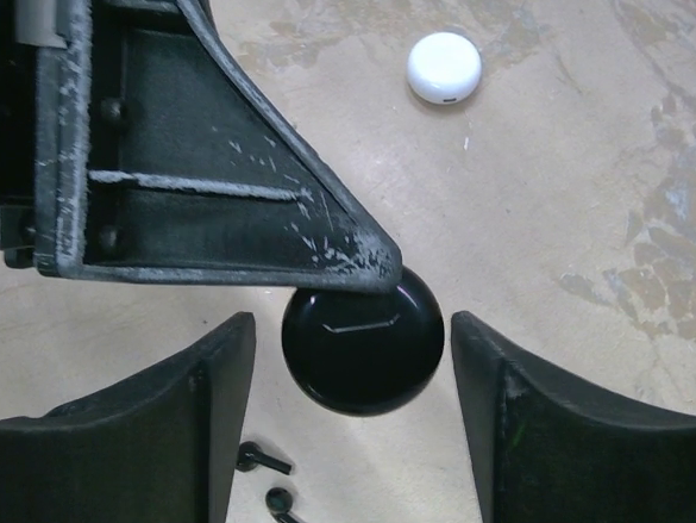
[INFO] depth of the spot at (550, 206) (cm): 29.6
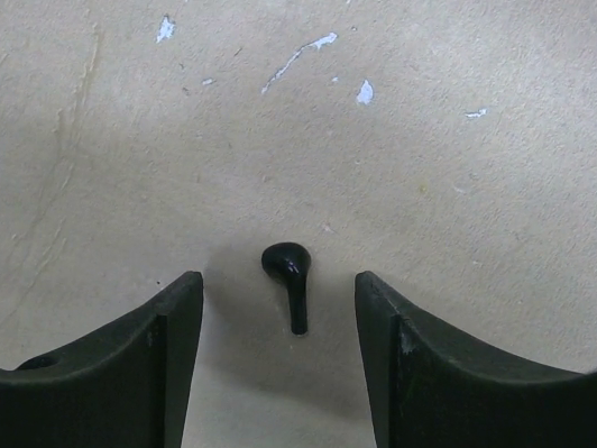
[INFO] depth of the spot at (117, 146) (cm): 15.4
